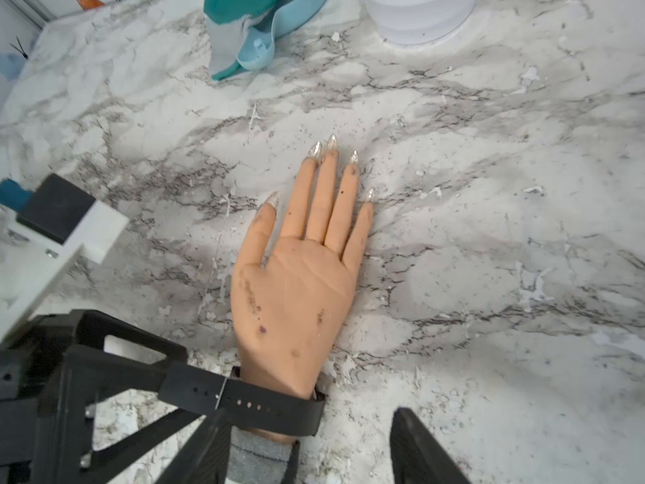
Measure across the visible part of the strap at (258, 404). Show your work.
Physical span ≈ 9.9 cm
Edge pixels: (161, 384), (321, 417)
Span in the image = √((321 − 161)² + (417 − 384)²) = 163 px
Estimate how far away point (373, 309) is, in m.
0.22
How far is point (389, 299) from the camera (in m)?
0.22
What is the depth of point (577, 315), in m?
0.18
